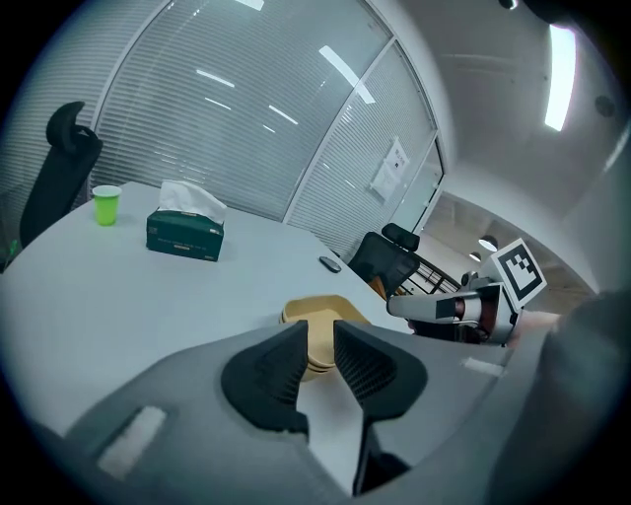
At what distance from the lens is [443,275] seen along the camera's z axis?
5.864ft

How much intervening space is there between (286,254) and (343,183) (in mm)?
687

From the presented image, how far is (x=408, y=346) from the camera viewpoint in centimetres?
6.1

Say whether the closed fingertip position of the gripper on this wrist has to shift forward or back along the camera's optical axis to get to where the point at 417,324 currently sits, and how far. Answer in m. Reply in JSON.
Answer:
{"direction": "forward", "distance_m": 0.044}

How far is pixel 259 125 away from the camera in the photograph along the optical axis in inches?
20.78

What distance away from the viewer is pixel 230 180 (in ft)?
1.954

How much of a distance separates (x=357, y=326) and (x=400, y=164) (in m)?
1.482

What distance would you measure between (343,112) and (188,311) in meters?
1.036

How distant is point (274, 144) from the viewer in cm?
60.8

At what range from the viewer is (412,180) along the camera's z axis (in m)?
1.321

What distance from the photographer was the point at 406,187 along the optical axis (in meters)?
1.331

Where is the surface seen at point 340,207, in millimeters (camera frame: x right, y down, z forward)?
(167, -298, 1029)

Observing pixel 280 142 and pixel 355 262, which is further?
pixel 355 262

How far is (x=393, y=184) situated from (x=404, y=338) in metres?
1.452

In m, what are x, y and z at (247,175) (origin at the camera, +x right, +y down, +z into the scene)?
(-0.325, -0.351, 0.624)

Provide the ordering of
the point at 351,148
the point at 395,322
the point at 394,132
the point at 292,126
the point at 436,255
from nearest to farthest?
the point at 395,322 → the point at 292,126 → the point at 351,148 → the point at 394,132 → the point at 436,255

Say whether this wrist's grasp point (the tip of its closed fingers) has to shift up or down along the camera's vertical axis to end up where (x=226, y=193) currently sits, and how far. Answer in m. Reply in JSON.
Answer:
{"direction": "up", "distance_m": 0.315}

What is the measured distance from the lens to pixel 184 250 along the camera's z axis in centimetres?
24.4

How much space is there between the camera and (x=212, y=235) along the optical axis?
0.262 meters

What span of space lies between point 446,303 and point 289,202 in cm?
81.4

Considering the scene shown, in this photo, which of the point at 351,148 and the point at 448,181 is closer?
the point at 351,148

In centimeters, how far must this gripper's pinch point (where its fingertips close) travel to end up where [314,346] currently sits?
14.3

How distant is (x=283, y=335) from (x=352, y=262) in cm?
119.4

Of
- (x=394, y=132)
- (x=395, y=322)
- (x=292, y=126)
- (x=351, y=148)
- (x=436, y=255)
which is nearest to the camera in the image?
(x=395, y=322)

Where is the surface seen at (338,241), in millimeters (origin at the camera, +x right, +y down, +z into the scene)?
(175, -68, 1196)

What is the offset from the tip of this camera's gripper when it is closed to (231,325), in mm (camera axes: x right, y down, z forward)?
(-139, 64, 85)
